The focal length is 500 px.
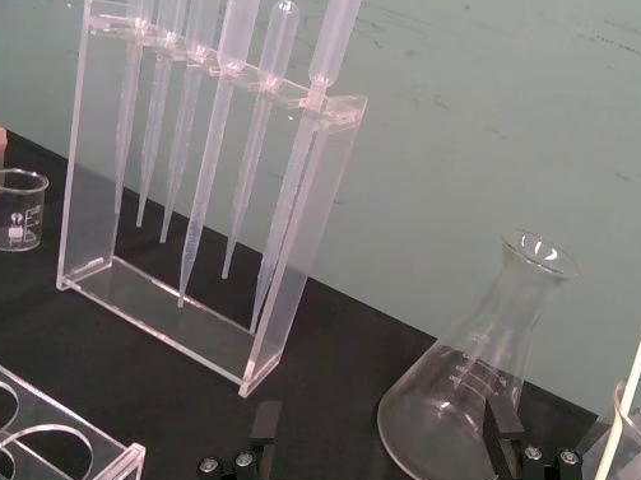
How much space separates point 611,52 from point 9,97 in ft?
3.082

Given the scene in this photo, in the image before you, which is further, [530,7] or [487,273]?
[487,273]

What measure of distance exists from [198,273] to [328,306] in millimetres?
110

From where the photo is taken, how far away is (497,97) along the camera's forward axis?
58.7 cm

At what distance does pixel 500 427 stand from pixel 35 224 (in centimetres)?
35.1

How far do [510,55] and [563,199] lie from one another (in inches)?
7.21

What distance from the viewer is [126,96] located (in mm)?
305

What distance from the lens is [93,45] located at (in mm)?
284

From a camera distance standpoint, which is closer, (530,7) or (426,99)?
(530,7)

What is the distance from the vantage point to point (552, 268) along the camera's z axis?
246 mm

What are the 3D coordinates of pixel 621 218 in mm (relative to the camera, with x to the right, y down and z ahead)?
(358, -26, 571)

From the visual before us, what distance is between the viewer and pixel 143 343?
0.329 metres

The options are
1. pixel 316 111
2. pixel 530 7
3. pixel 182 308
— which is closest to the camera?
pixel 316 111

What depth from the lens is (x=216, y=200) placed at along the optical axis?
744 millimetres

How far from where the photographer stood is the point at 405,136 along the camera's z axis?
0.646 m

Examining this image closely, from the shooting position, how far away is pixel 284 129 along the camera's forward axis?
702 mm

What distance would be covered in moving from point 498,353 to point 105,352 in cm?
23.3

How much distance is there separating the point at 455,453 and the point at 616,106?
1.504ft

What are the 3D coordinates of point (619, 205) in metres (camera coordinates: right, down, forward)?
(0.354, -0.041, 0.568)

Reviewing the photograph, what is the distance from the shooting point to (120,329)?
1.098ft

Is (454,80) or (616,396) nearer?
(616,396)

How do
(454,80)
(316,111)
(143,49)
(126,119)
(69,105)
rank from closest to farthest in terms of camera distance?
(316,111) → (143,49) → (126,119) → (454,80) → (69,105)

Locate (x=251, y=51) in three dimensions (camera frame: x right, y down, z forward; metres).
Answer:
(-0.094, -0.261, 0.701)
